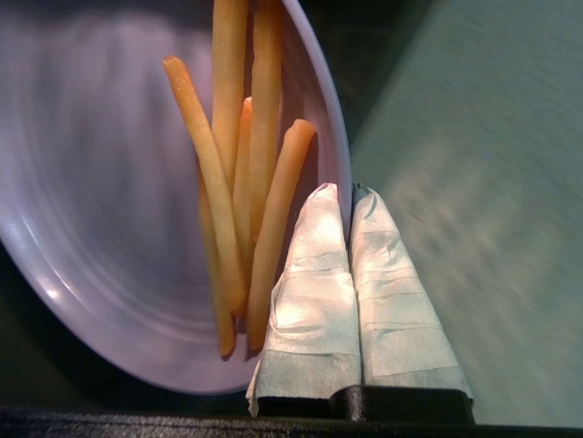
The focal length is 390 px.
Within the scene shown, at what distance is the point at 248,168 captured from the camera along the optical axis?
148 mm

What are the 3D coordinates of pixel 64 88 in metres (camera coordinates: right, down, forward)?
(-0.103, -0.059, 0.182)

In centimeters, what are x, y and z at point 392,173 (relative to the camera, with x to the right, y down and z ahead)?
(5.4, -2.5, 21.0)

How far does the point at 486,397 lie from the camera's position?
0.207 m

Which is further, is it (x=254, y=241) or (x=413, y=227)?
(x=413, y=227)

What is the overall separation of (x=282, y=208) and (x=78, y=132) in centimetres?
11.4

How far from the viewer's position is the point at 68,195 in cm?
19.5

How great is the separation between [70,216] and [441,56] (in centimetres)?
19.5

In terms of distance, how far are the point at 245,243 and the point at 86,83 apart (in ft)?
0.341

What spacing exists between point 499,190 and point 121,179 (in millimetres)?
179

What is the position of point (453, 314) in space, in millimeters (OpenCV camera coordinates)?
(87, 51, 206)

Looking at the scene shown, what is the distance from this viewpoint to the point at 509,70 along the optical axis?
168 millimetres

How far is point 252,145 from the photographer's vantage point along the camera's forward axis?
0.143 m

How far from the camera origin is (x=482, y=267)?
0.194m

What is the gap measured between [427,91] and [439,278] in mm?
97

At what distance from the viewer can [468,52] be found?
0.175 meters

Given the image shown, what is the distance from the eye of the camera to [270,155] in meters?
0.143

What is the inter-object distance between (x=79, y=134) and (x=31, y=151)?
26 millimetres

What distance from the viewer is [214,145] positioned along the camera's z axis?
143 millimetres
